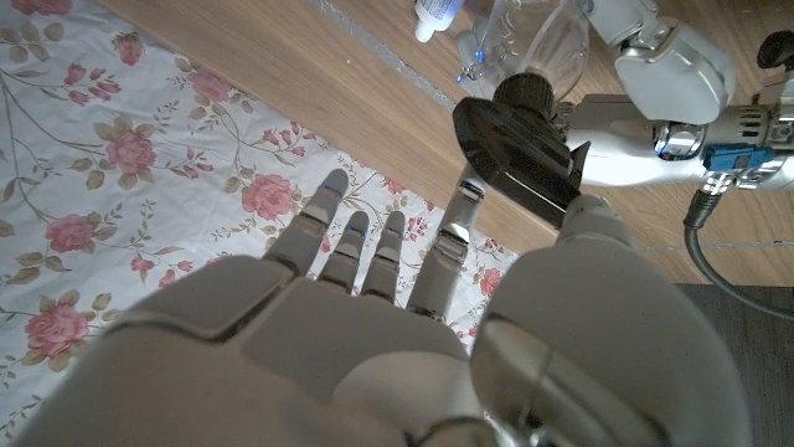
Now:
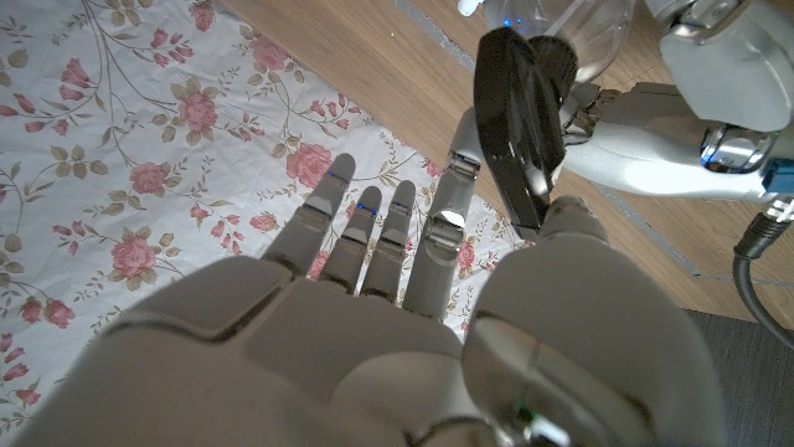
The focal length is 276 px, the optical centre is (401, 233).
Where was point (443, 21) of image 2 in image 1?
[399, 48]
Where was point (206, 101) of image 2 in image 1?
[141, 139]
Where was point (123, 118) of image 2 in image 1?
[32, 167]
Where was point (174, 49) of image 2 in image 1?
[95, 85]
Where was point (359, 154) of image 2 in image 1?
[317, 179]
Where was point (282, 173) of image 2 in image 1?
[237, 208]
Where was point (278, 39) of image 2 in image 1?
[221, 70]
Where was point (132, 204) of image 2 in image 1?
[51, 266]
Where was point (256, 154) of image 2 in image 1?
[206, 191]
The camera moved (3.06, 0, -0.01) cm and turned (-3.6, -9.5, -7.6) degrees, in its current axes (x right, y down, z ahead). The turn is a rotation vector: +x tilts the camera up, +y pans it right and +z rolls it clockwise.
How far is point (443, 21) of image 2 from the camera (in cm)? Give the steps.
In image 1: (399, 48)
Lens distortion: small, but non-square pixels can throw off triangulation
Depth ≈ 30.0 cm
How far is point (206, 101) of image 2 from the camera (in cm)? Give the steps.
In image 1: (141, 139)
Lens distortion: small, but non-square pixels can throw off triangulation
Depth ≈ 46.9 cm
